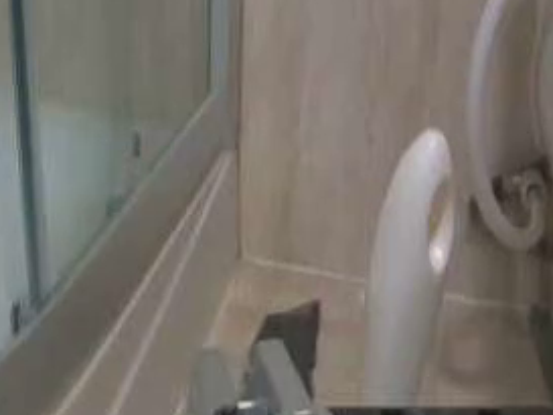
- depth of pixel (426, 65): 82 centimetres
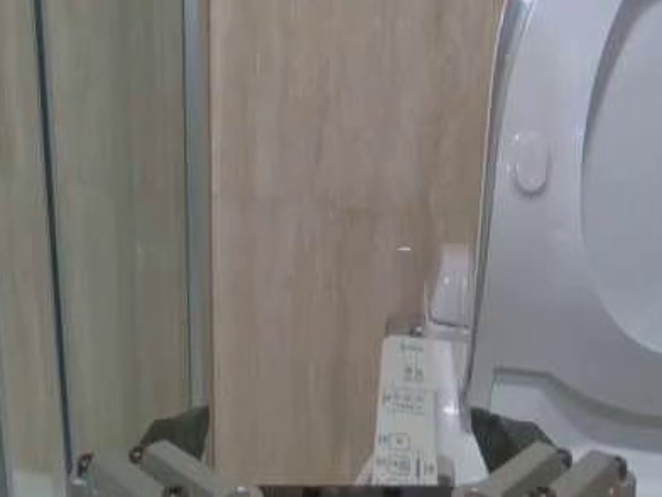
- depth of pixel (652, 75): 57 centimetres
